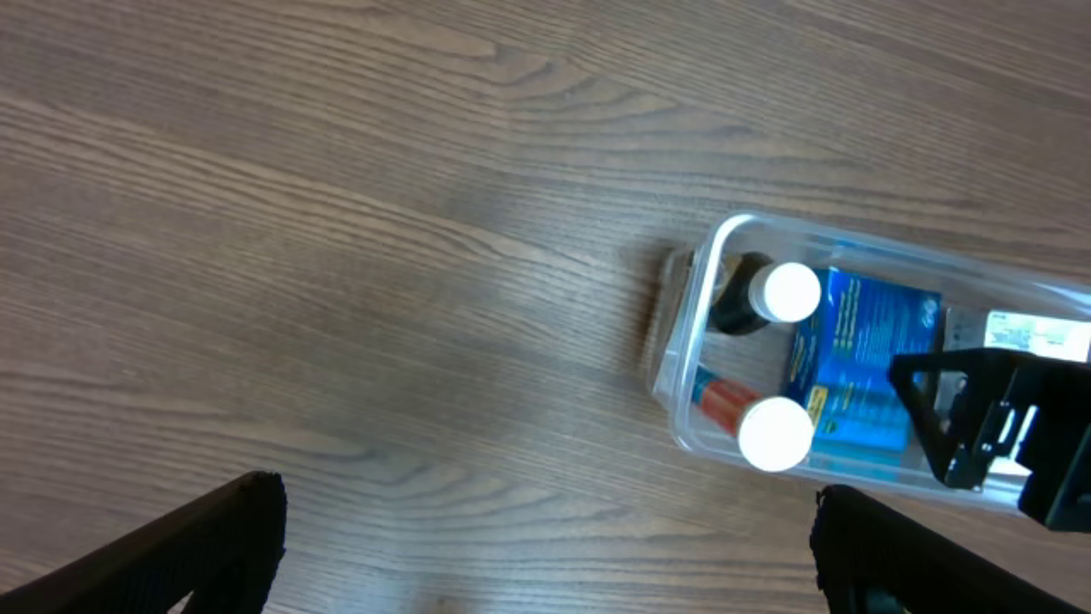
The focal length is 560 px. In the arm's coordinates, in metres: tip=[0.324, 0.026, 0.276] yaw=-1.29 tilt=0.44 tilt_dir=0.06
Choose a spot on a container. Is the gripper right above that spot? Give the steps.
Container: pixel (975, 283)
Going straight down, the gripper lands at: (502, 349)
Offset right in the image ≈ 0.285 m
Offset up in the image ≈ 0.048 m
Image right, in the arm's axes = (cos(yaw), sin(yaw)) = (cos(-1.29), sin(-1.29)) = (0.277, -0.961)
Image up, in the arm's axes = (-sin(yaw), cos(yaw)) = (0.961, 0.277)
Move = offset right · image right + offset up · image up = 0.285 · (0.277, -0.961) + 0.048 · (0.961, 0.277) = (0.125, -0.261) m
New position = tip + move = (0.324, 0.026) + (0.125, -0.261) = (0.449, -0.235) m
Length of the move = √(0.125² + (-0.261)²) = 0.289 m
Lined up (within 0.02 m)? 0.289 ≥ 0.02, so no
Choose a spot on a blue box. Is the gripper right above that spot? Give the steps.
Blue box: pixel (873, 323)
Going straight down, the gripper lands at: (502, 349)
Offset right in the image ≈ 0.241 m
Offset up in the image ≈ 0.022 m
Image right, in the arm's axes = (cos(yaw), sin(yaw)) = (cos(-1.29), sin(-1.29)) = (0.277, -0.961)
Image up, in the arm's axes = (-sin(yaw), cos(yaw)) = (0.961, 0.277)
Move = offset right · image right + offset up · image up = 0.241 · (0.277, -0.961) + 0.022 · (0.961, 0.277) = (0.088, -0.226) m
New position = tip + move = (0.324, 0.026) + (0.088, -0.226) = (0.412, -0.200) m
Length of the move = √(0.088² + (-0.226)²) = 0.243 m
Lined up (within 0.02 m)? 0.243 ≥ 0.02, so no
